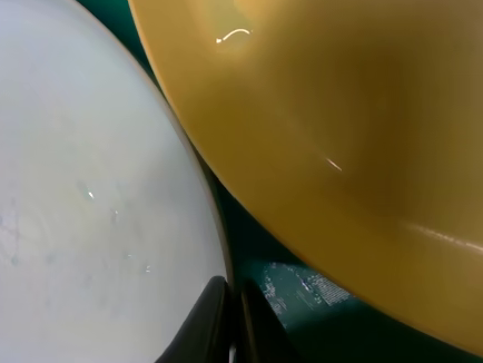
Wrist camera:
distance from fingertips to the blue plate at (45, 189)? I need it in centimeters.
Looks like 8 cm.
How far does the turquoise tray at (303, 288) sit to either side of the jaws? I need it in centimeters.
Something like 2 cm to the right.
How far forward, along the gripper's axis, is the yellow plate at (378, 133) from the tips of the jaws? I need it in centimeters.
1 cm forward.
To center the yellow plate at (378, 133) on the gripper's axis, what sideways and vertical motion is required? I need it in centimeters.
You'd move 4 cm to the right and 4 cm up.
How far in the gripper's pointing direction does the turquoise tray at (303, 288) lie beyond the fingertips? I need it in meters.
About 0.01 m along the axis.
